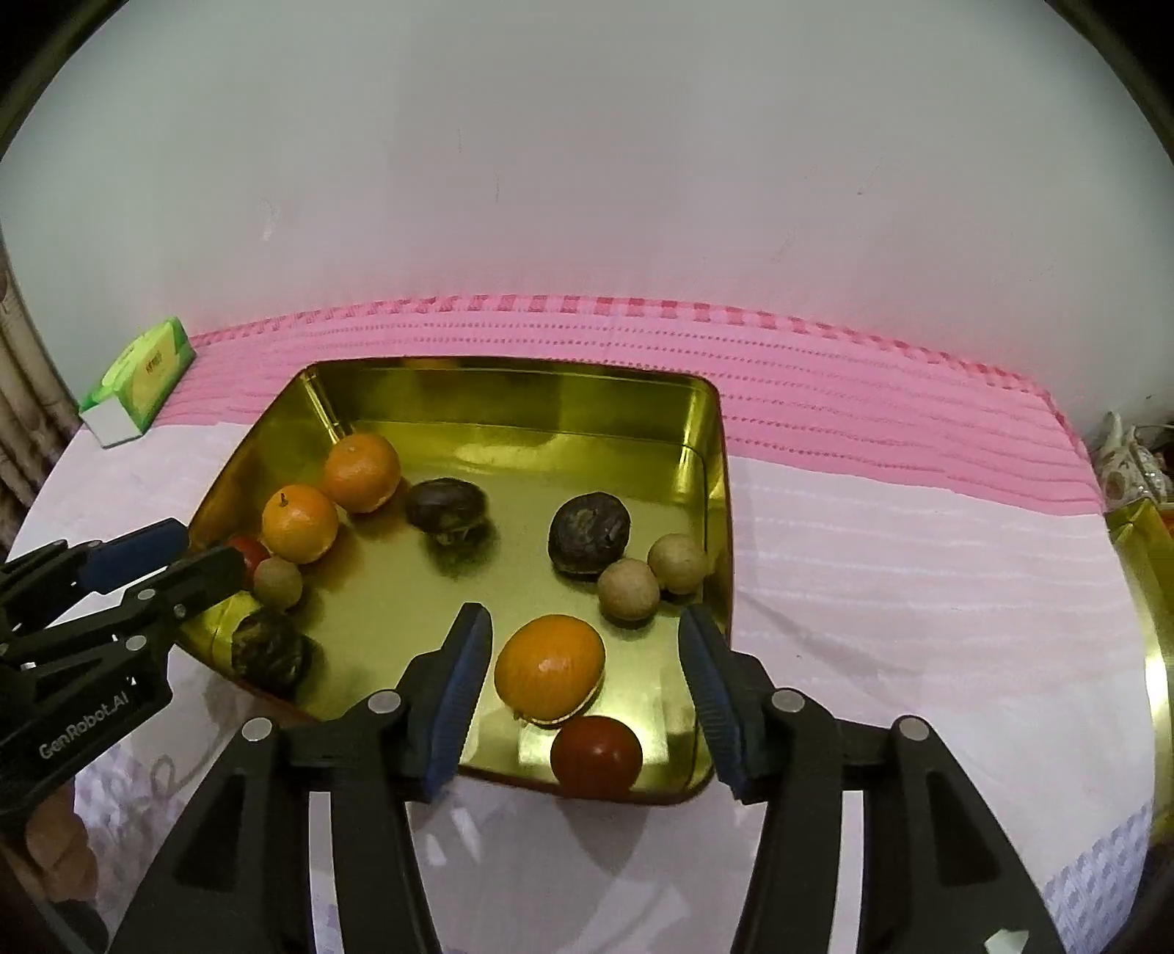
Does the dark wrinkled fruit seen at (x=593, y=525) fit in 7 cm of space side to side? yes
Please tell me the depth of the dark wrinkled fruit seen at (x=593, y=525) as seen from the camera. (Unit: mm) 182 mm
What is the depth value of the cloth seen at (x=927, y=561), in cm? 18.9 cm
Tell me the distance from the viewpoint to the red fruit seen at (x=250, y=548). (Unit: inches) 7.0 in
